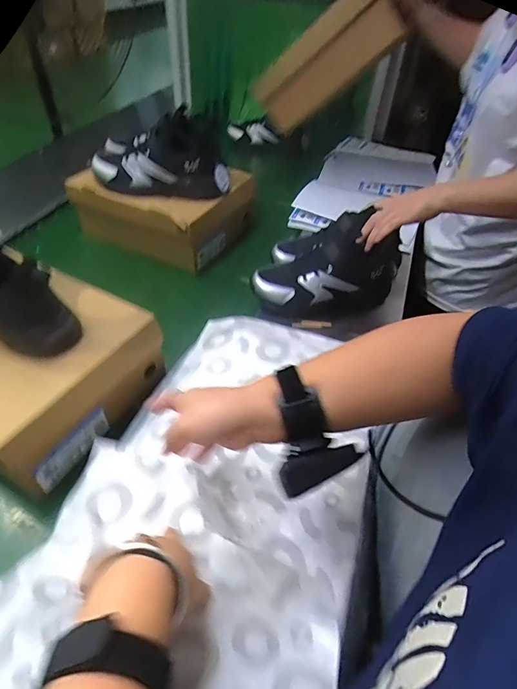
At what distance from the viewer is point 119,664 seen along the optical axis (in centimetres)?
19.9

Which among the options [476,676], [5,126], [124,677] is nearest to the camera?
[476,676]

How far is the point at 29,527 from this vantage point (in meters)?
0.46

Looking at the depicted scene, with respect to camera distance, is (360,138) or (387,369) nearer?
(387,369)

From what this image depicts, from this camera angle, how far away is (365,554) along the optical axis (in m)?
0.44

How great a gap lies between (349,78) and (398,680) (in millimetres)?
1012

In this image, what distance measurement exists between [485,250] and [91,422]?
72.9 centimetres

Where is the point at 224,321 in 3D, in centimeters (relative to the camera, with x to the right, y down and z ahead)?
(-5.2, -3.5, 62.5)

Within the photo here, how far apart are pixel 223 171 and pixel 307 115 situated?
45.6 cm

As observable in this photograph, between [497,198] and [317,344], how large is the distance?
1.090ft

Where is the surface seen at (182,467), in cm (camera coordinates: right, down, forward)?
(-8.1, 13.1, 43.0)

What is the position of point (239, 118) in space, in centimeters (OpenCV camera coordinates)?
(-5.5, -65.1, 116.0)

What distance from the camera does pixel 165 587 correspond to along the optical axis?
246mm

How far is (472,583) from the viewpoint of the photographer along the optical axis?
21.3 centimetres

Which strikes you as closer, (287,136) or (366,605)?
(366,605)

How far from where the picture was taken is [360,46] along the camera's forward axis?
73.7 centimetres

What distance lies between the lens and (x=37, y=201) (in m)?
0.94

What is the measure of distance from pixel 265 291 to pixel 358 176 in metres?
0.54

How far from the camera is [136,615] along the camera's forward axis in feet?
0.72

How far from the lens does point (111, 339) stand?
507mm

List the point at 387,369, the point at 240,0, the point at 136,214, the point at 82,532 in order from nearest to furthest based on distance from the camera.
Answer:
the point at 387,369 < the point at 82,532 < the point at 136,214 < the point at 240,0

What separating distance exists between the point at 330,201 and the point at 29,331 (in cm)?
74.5

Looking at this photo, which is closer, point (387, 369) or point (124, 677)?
point (124, 677)
